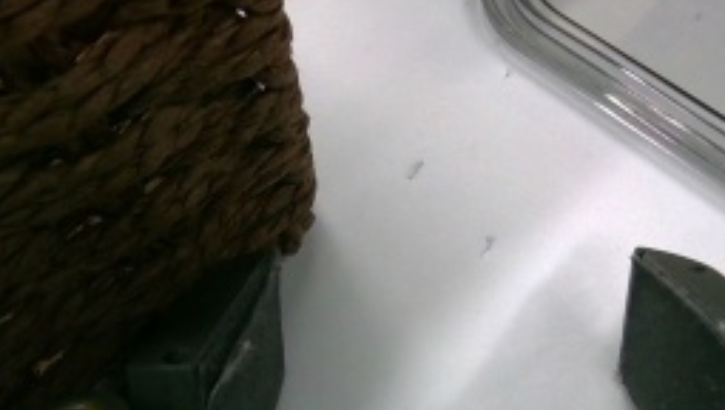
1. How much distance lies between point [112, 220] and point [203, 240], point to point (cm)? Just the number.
1.5
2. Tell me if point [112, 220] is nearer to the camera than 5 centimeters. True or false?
false
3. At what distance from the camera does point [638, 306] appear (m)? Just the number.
0.082
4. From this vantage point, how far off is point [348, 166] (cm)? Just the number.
12.8
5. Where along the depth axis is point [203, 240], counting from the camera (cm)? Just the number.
9.2
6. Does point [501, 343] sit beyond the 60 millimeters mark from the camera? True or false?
true
